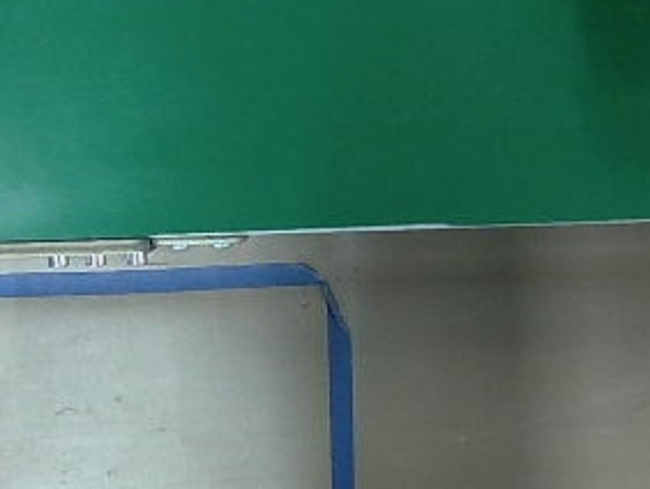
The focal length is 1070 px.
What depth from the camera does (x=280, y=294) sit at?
1.492 feet

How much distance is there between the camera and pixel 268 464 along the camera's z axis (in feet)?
1.505

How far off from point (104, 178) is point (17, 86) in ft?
0.145

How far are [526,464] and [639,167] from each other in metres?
0.146

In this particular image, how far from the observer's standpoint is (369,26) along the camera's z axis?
1.255 feet

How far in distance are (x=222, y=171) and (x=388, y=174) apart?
0.059 meters

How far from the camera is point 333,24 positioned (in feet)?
1.252

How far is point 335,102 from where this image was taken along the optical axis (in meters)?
0.383

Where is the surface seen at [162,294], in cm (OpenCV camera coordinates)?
(-6.9, 2.1, 45.2)

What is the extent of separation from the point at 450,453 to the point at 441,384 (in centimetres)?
3.1

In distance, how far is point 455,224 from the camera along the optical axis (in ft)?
1.264

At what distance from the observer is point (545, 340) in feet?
1.516

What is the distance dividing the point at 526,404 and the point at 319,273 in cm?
10.6

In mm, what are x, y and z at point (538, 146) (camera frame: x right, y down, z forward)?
(75, -34, 387)

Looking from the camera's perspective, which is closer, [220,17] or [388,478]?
[220,17]

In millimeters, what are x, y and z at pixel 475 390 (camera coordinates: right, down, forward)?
(65, 63, 462)

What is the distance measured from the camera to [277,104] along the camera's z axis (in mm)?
381

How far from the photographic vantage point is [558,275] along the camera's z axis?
461 mm

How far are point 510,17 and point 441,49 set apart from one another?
0.087ft

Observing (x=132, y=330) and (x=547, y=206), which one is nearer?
(x=547, y=206)

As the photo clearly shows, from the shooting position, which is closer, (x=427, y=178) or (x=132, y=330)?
(x=427, y=178)
